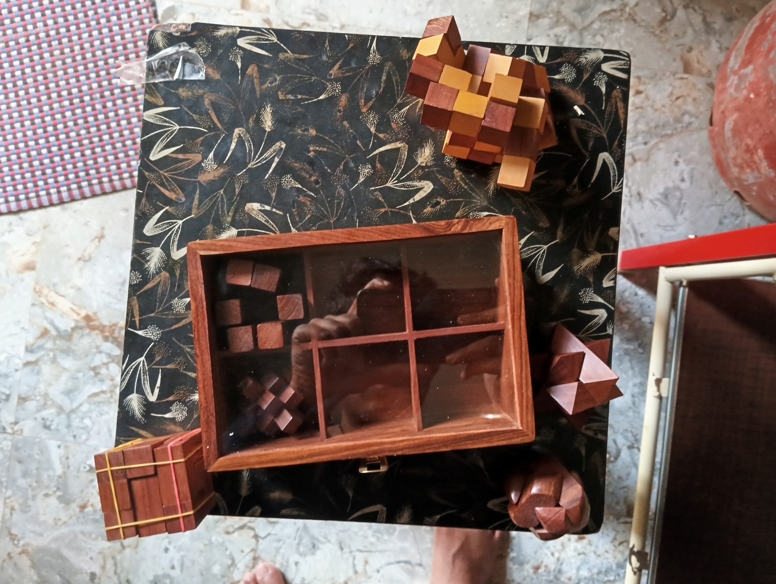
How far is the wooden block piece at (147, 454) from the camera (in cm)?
44.5
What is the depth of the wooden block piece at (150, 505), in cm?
44.5
